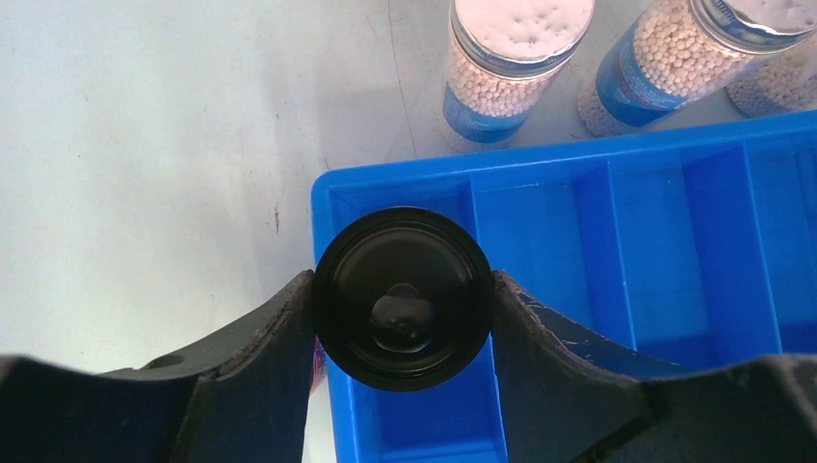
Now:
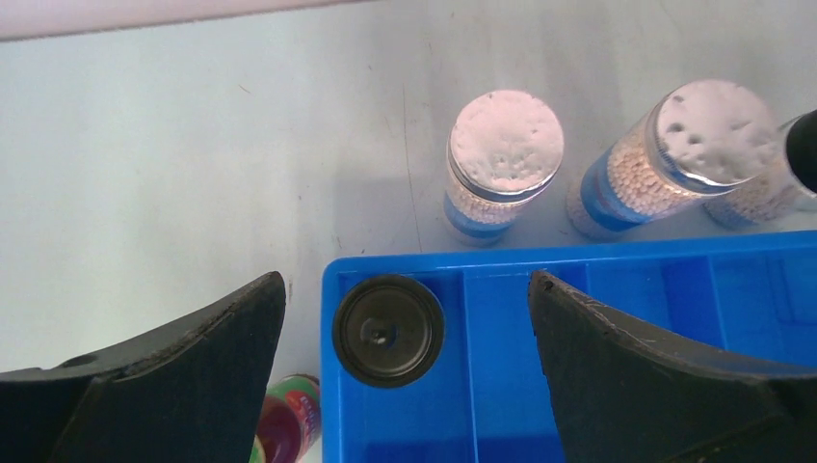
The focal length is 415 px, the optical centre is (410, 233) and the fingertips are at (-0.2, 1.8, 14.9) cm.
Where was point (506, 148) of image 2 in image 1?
[525, 6]
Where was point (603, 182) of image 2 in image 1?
[628, 63]
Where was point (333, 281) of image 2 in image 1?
[324, 198]
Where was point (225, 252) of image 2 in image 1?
[200, 183]
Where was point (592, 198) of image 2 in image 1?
[612, 87]
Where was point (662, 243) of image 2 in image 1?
[696, 130]
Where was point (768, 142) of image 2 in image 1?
out of view
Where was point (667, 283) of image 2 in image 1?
[689, 184]
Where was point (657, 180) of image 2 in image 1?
[696, 49]
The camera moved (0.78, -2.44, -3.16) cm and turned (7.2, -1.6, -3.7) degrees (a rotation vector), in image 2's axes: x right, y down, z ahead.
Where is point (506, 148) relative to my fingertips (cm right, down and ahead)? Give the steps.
In image 1: (525, 6)
Lens distortion: small
Without the rotation = (525, 6) rotated by (-7.2, 1.6, 3.7) degrees = (543, 76)
Parallax in y = 76 − 148 = -72 px
Pixels from centre = 76 − 233 = -157 px
Depth = (focal length × move down − pixels from centre × move ahead) / parallax = (415 × (-2.44) − (-157) × (-3.16)) / (-72) = (-1012.6 − 496.12) / (-72) = -1508.72 / (-72) = 21.0 cm
Right of the camera = (x − centre x) × depth / focal length = (506 − 410) × 21.0 / 415 = 4.9 cm
Down from the camera = (y − centre y) × depth / focal length = (148 − 233) × 21.0 / 415 = -4.3 cm
Offset = (right, down, depth) − fingertips = (4.9, -4.3, 21.0) − (-0.2, 1.8, 14.9) = (5.1, -6.1, 6.1) cm
Between the fingers? no
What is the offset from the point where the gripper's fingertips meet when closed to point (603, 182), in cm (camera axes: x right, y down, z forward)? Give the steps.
In image 1: (628, 63)
Lens distortion: small
Without the rotation = (628, 63) rotated by (-7.2, 1.6, 3.7) degrees = (643, 133)
Parallax in y = 133 − 182 = -49 px
Pixels from centre = 133 − 233 = -100 px
Depth = (focal length × move down − pixels from centre × move ahead) / parallax = (415 × (-2.44) − (-100) × (-3.16)) / (-49) = (-1012.6 − 316) / (-49) = -1328.6 / (-49) = 27.1 cm
Right of the camera = (x − centre x) × depth / focal length = (603 − 410) × 27.1 / 415 = 12.6 cm
Down from the camera = (y − centre y) × depth / focal length = (182 − 233) × 27.1 / 415 = -3.3 cm
Offset = (right, down, depth) − fingertips = (12.6, -3.3, 27.1) − (-0.2, 1.8, 14.9) = (12.8, -5.1, 12.2) cm
Between the fingers? no
